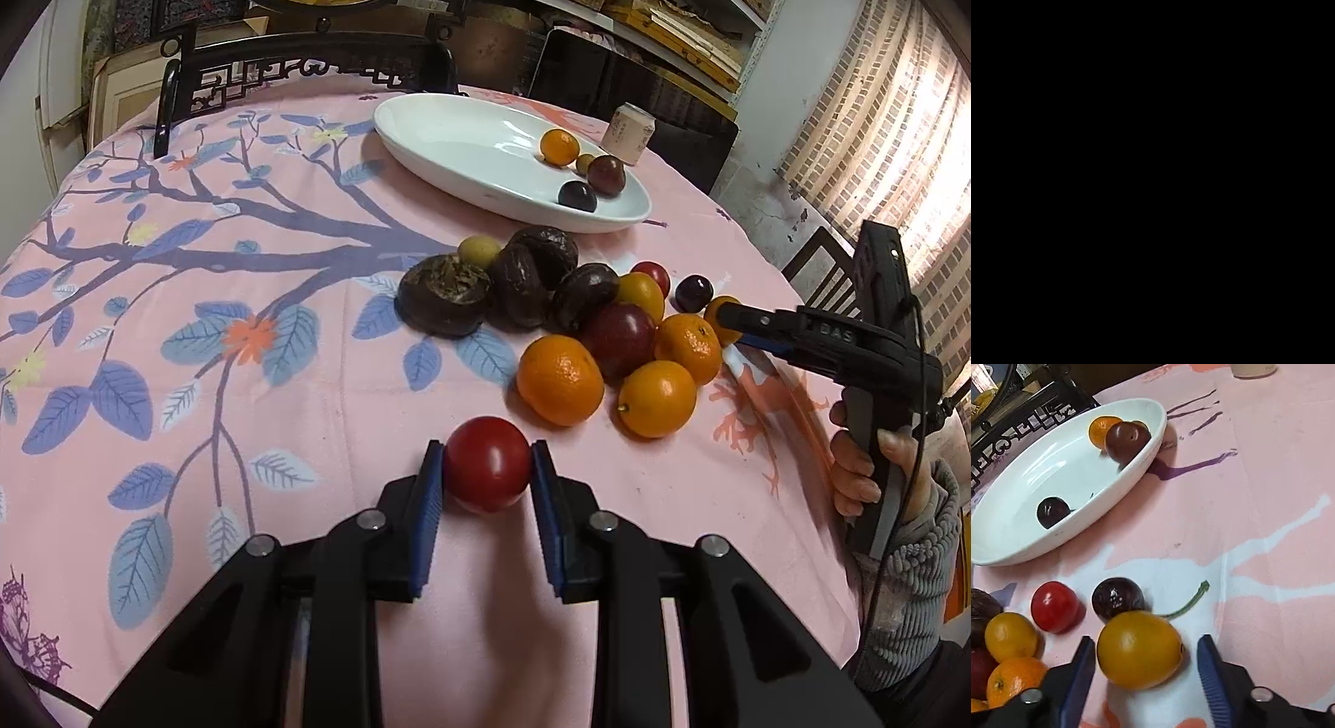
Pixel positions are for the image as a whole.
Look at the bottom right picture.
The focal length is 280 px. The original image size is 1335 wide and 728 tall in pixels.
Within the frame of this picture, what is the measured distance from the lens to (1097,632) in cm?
15.4

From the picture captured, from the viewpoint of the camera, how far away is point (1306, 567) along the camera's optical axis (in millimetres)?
123

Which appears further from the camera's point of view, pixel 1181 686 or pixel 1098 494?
pixel 1098 494

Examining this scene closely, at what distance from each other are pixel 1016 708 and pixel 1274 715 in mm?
75

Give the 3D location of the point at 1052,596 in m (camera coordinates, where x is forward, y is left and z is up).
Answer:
(0.155, 0.059, -0.029)

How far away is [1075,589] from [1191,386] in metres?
0.333

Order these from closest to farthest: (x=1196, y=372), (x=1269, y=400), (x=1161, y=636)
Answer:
(x=1161, y=636), (x=1269, y=400), (x=1196, y=372)

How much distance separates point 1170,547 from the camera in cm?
17.2

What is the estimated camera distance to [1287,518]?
0.479 feet

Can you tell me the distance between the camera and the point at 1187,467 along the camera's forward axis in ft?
0.717

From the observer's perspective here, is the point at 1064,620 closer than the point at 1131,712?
No

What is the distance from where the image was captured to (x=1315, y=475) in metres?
0.156

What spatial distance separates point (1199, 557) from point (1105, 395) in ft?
1.646

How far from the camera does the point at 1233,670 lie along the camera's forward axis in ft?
0.288

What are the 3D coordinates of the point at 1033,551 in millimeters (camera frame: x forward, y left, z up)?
(188, 86, -3)

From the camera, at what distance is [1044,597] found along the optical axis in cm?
15.5

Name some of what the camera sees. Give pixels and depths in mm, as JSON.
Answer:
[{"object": "yellow-orange citrus", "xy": [1139, 651], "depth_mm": 106}]

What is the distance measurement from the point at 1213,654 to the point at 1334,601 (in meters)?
0.063
